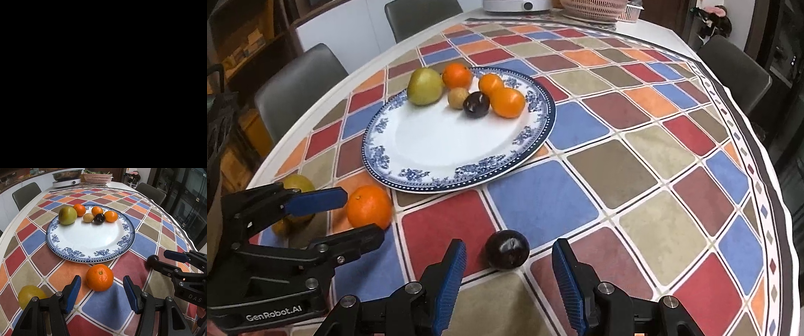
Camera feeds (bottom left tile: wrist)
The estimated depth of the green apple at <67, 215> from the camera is 7.1 inches.
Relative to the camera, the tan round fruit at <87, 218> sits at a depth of 8.1 inches.
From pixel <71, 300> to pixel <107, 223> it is 7.9 inches.
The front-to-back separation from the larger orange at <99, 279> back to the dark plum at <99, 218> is 3.8 inches.
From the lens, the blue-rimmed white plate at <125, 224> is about 8.6 inches away.
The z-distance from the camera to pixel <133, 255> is 6.9 inches.
